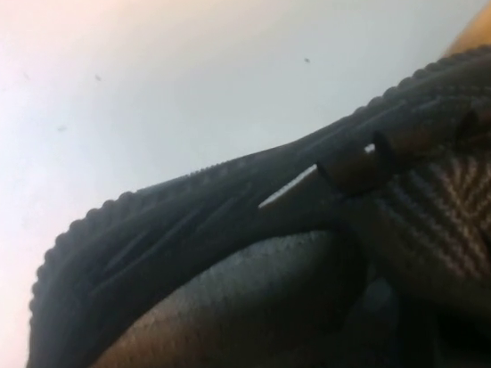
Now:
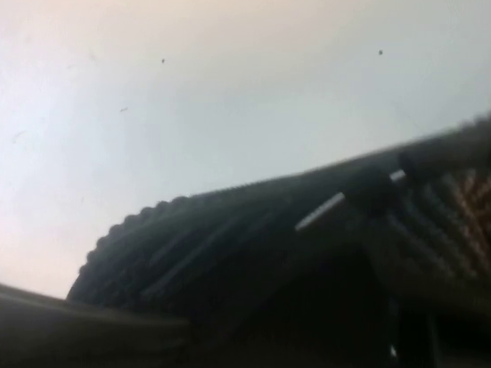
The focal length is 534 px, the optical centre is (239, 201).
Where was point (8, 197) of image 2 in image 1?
out of view
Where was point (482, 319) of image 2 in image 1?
on the gripper
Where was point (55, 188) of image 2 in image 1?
[1, 215]
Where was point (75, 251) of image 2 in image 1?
[24, 278]
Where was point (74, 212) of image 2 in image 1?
[21, 238]
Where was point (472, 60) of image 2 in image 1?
[397, 67]
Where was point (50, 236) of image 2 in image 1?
out of view
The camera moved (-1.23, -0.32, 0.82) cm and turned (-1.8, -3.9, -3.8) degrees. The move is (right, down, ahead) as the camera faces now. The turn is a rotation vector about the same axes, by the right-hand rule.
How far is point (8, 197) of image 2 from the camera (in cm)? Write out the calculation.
In image 1: out of view, so can't triangulate
Estimated depth ≈ 46.6 cm
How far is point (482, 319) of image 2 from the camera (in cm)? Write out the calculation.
In image 1: it moves with the camera, so can't triangulate
Estimated depth ≈ 9.4 cm
